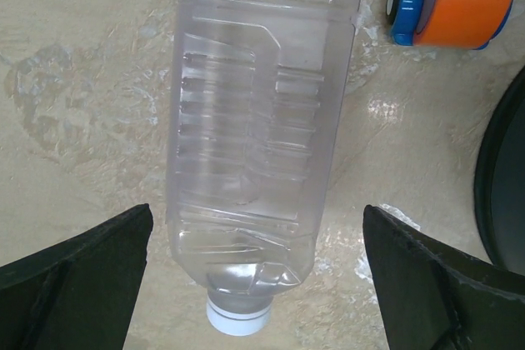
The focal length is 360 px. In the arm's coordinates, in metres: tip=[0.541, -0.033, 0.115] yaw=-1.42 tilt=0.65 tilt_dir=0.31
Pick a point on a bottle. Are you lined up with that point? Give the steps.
Bottle: pixel (269, 3)
Where the gripper would land if lowered straight down: (263, 198)
Offset right in the picture ≈ 0.004 m
Offset up in the picture ≈ 0.083 m
Picture right, in the arm's axes = (cos(yaw), sin(yaw)) = (cos(-1.42), sin(-1.42)) = (0.150, -0.989)
Picture up, in the arm's axes = (-sin(yaw), cos(yaw)) = (0.989, 0.150)
Move = offset right · picture right + offset up · picture up = 0.004 · (0.150, -0.989) + 0.083 · (0.989, 0.150) = (0.083, 0.008) m
New position = tip + move = (0.541, -0.033) + (0.083, 0.008) = (0.624, -0.025) m
Distance to move = √(0.083² + 0.008²) = 0.083 m
Lined up (within 0.02 m)? 0.083 ≥ 0.02, so no
